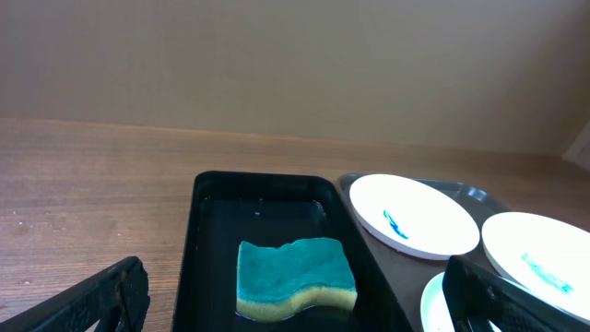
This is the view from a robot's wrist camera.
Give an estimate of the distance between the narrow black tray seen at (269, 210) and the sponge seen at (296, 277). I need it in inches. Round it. roughly 5 inches
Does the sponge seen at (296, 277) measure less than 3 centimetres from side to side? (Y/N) N
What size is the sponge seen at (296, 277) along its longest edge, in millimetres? roughly 111 millimetres
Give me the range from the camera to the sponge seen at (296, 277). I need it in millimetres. roughly 276 millimetres
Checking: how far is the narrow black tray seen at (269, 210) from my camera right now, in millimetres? roughly 403 millimetres
